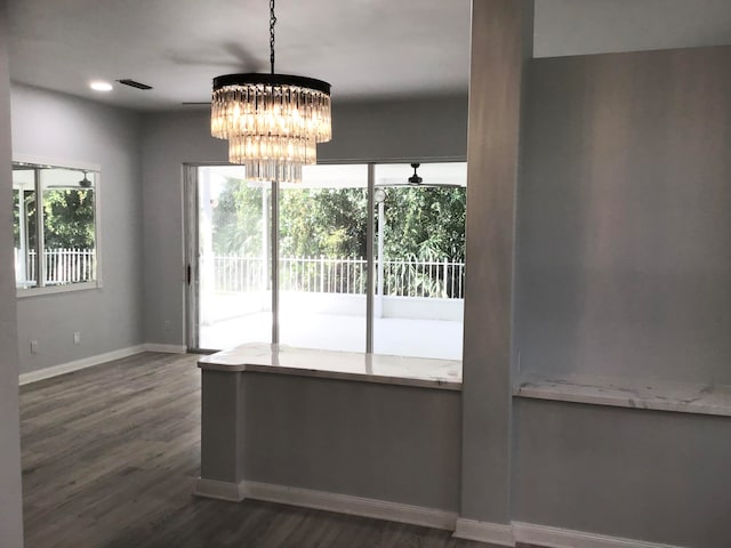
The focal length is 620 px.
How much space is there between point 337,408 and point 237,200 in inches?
167

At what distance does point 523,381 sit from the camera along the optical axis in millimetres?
2930

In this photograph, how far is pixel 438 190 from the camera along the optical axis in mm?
6195

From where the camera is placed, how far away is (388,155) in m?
6.14

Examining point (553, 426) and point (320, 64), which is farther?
point (320, 64)

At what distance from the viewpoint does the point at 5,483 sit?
2.25 m

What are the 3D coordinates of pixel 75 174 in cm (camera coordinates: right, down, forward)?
(-285, -98, 611)

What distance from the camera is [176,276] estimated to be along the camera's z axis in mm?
7004

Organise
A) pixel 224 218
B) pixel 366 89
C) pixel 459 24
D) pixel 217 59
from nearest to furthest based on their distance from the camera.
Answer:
1. pixel 459 24
2. pixel 217 59
3. pixel 366 89
4. pixel 224 218

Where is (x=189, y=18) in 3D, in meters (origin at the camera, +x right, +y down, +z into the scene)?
(-1.02, -1.47, 3.58)

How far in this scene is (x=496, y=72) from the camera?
2740 mm

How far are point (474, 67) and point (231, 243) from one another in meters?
4.65

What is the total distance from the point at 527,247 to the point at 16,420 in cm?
236

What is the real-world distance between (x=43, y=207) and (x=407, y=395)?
4.34 metres

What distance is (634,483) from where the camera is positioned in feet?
8.98

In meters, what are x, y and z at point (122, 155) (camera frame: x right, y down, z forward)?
(-2.64, -1.28, 6.75)

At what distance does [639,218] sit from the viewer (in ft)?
9.67

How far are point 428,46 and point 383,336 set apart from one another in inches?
125

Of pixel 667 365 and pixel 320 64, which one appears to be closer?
pixel 667 365

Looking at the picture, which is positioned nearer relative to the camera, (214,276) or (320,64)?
(320,64)

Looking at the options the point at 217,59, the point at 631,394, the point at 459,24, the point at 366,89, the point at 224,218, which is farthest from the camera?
the point at 224,218

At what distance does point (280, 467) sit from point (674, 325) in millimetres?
2079

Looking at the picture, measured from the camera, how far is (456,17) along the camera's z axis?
355 centimetres
